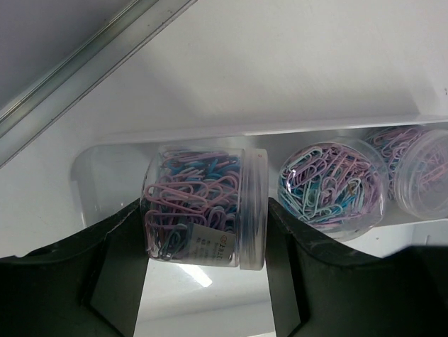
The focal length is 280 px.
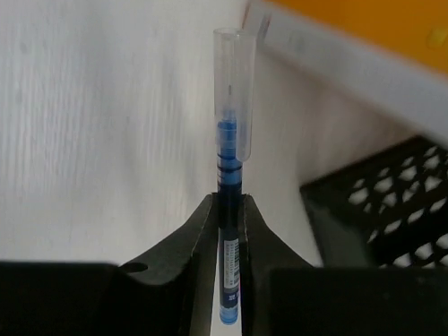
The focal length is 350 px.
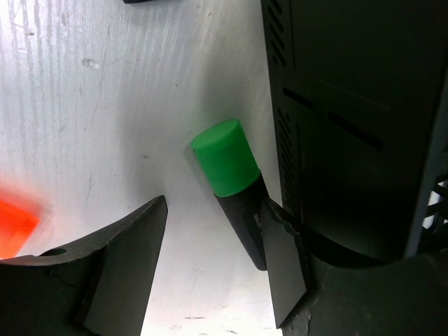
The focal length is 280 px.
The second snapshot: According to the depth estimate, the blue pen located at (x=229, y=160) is 5 inches from the camera.
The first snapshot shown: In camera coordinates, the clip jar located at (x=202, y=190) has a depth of 5 inches.
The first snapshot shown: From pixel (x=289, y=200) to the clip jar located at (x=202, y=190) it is 3 inches.
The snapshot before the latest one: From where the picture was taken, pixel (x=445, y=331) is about 1 inch away.
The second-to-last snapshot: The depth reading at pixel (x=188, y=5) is 9 inches.
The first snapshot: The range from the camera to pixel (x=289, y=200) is 7 inches.
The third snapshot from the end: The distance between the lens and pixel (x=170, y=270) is 8 inches.
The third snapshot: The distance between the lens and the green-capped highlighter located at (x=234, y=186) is 5 inches.
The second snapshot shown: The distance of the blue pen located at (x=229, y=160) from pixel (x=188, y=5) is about 6 inches.
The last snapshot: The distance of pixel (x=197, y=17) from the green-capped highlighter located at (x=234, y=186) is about 3 inches.
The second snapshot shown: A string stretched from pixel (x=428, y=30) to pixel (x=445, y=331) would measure 7 inches.
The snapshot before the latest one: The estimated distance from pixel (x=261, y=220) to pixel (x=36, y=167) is 7 inches.
